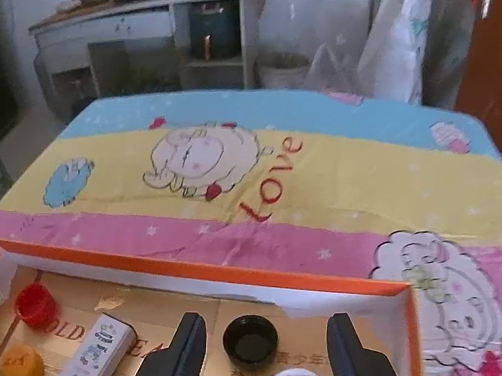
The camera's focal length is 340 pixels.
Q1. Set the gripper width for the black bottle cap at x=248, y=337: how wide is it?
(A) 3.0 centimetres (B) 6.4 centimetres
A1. (A) 3.0 centimetres

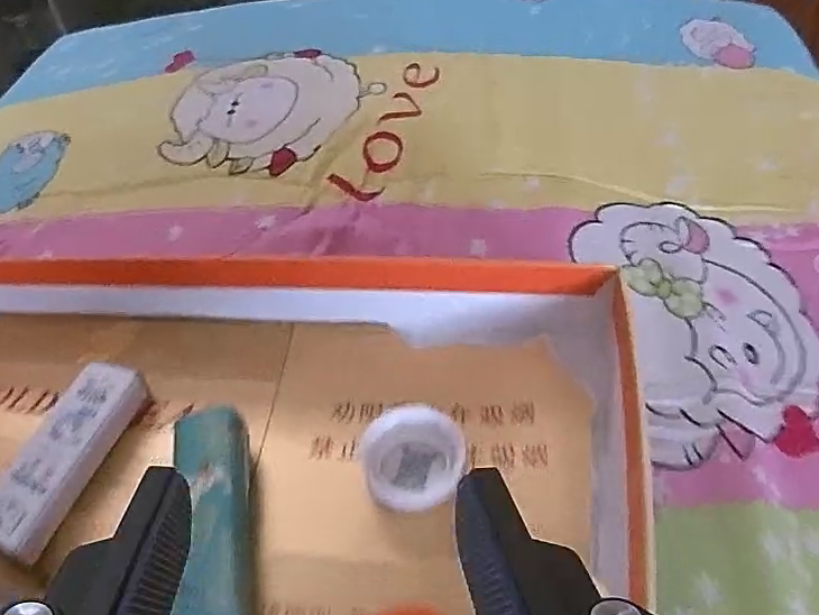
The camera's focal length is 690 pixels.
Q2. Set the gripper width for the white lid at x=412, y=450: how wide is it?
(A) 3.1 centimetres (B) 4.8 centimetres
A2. (A) 3.1 centimetres

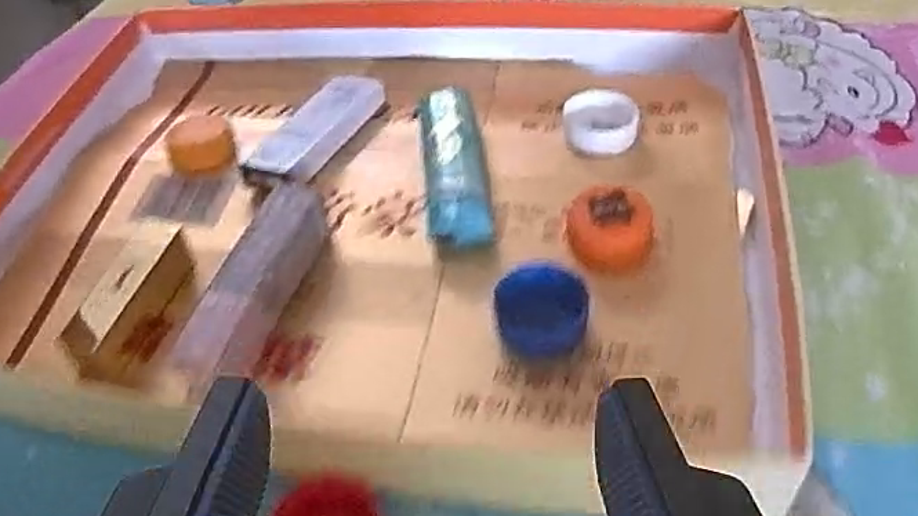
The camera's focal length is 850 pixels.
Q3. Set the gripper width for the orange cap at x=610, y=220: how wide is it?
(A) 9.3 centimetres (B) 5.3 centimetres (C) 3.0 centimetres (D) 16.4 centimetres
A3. (C) 3.0 centimetres

